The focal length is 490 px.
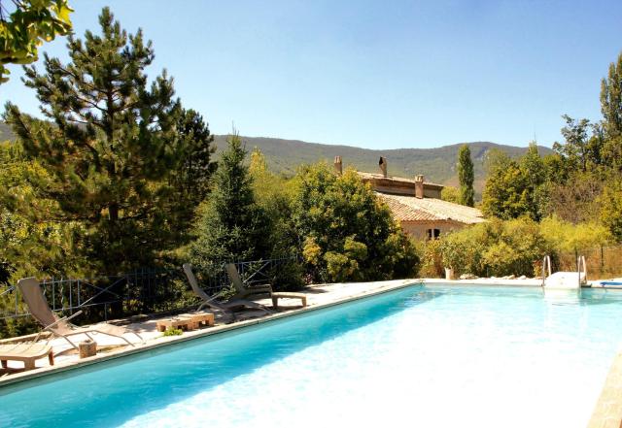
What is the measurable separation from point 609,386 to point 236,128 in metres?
12.9

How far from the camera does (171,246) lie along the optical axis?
12.0 meters

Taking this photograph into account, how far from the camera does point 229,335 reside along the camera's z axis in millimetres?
9938

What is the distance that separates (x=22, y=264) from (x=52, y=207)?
1373 millimetres

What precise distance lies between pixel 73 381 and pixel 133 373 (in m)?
0.94

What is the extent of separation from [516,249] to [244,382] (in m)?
14.1

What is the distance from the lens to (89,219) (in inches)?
445

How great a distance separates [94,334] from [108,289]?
1931mm

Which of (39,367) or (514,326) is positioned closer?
(39,367)

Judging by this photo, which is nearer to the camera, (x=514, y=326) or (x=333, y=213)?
(x=514, y=326)

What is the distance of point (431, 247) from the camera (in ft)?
66.5

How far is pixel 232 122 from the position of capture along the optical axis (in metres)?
15.5

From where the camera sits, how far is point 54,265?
35.4ft

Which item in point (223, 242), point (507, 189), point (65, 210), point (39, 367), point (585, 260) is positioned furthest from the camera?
point (507, 189)

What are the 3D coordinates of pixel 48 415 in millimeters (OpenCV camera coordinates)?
(-3401, 2615, 6320)

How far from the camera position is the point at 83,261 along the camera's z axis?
35.4ft

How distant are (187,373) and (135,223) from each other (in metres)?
4.41

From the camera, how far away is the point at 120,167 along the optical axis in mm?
11172

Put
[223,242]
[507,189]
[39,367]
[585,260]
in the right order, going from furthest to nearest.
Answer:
1. [507,189]
2. [585,260]
3. [223,242]
4. [39,367]

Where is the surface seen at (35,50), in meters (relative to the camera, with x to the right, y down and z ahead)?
(-1.53, -0.91, 2.71)

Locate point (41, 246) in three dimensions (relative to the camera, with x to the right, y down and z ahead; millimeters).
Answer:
(-5762, 706, 10438)

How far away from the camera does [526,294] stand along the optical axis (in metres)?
16.1

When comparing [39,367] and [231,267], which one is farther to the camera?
[231,267]
